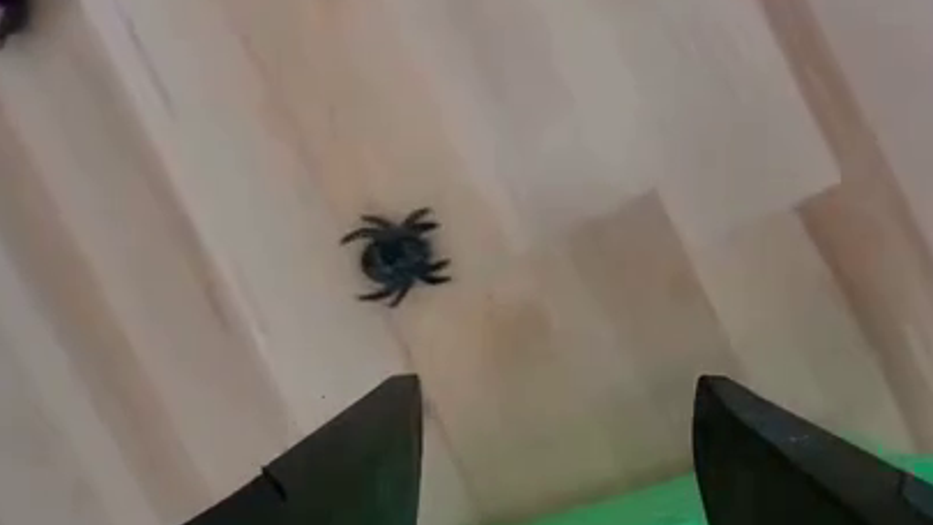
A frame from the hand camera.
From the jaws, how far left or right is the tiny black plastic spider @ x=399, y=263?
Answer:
left: 4 centimeters
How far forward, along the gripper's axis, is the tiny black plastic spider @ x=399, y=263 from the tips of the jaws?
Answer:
12 centimeters
